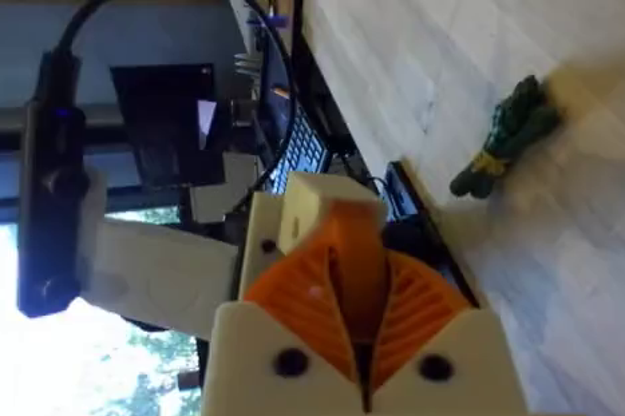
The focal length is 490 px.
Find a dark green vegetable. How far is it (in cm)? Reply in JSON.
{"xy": [503, 134], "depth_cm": 30.5}
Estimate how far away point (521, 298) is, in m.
0.348
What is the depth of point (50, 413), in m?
2.434
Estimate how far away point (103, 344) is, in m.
2.637
